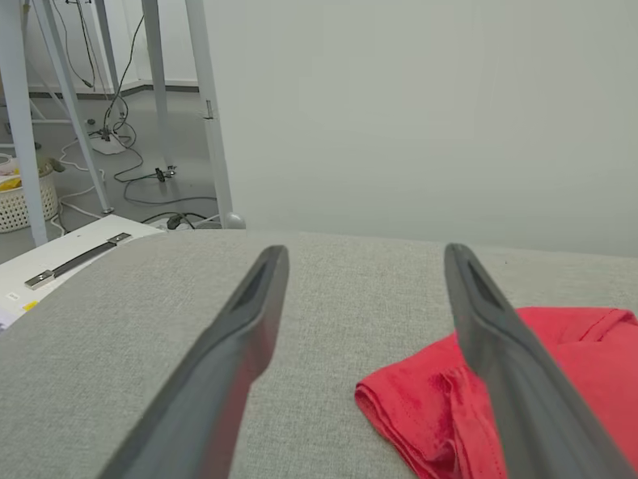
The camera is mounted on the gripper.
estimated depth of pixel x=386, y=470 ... 8.5 inches.
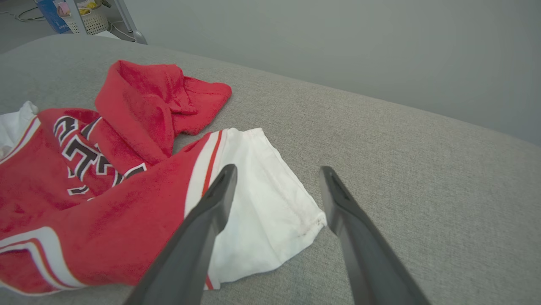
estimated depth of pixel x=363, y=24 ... 15.5 inches.
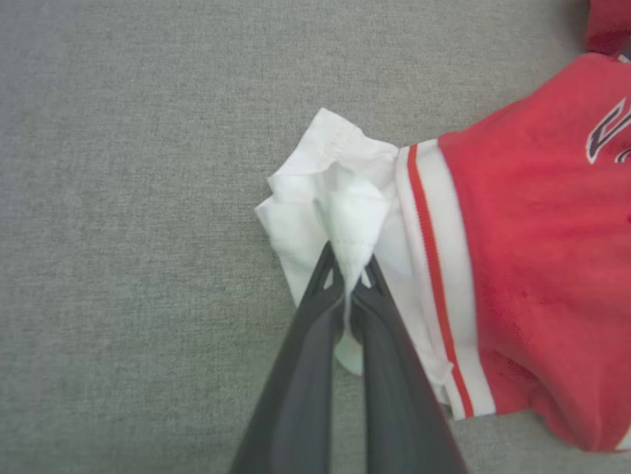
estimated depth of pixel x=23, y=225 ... 5.3 inches.
